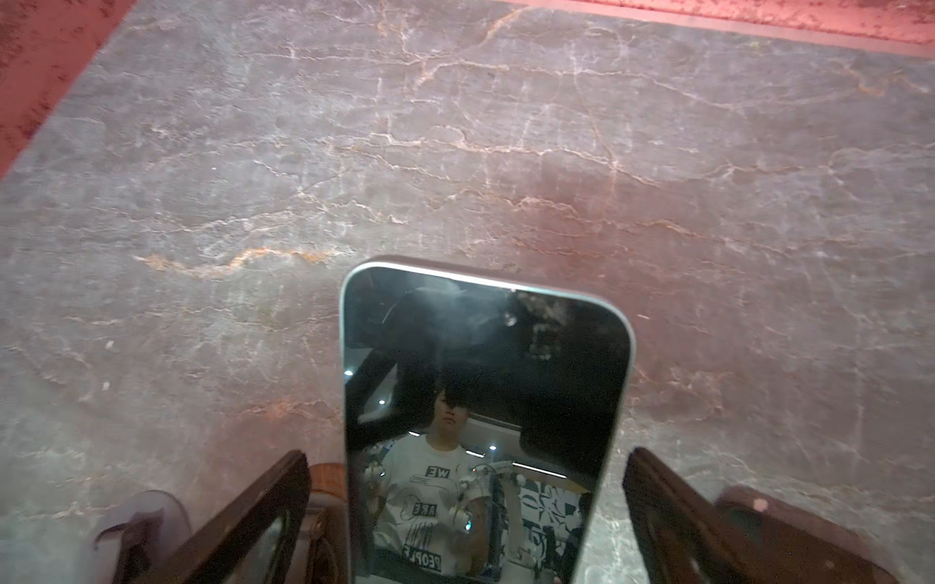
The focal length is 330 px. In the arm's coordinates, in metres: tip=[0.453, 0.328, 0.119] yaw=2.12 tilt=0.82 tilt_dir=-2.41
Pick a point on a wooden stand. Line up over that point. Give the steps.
Wooden stand: pixel (327, 481)
Spot straight below the gripper: (458, 471)
Offset right in the image: about -0.095 m
Offset up in the image: about -0.021 m
Image right, in the arm's axes = (cos(yaw), sin(yaw)) = (cos(2.12), sin(2.12)) = (-0.522, 0.853)
Image up, in the arm's axes = (-sin(yaw), cos(yaw)) = (-0.853, -0.522)
Move = offset right * image right + offset up * image up = -0.095 * (-0.522, 0.853) + (-0.021) * (-0.853, -0.522) = (0.068, -0.070) m
New position = tip + move = (0.453, 0.328) + (0.068, -0.070) = (0.521, 0.258) m
Distance to move = sqrt(0.068^2 + (-0.070)^2) = 0.098 m
Lined up before the move (within 0.02 m)? 0.098 >= 0.02, so no
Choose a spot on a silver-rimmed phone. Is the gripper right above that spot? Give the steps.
Silver-rimmed phone: pixel (486, 385)
Spot straight below the gripper: (458, 471)
Offset right in the image: about 0.012 m
Offset up in the image: about 0.021 m
Image right, in the arm's axes = (cos(yaw), sin(yaw)) = (cos(2.12), sin(2.12)) = (-0.522, 0.853)
Image up, in the arm's axes = (-sin(yaw), cos(yaw)) = (-0.853, -0.522)
Move = offset right * image right + offset up * image up = 0.012 * (-0.522, 0.853) + 0.021 * (-0.853, -0.522) = (-0.024, -0.001) m
New position = tip + move = (0.453, 0.328) + (-0.024, -0.001) = (0.429, 0.327) m
Distance to move = sqrt((-0.024)^2 + (-0.001)^2) = 0.024 m
Lined up (within 0.02 m)? 0.024 >= 0.02, so no
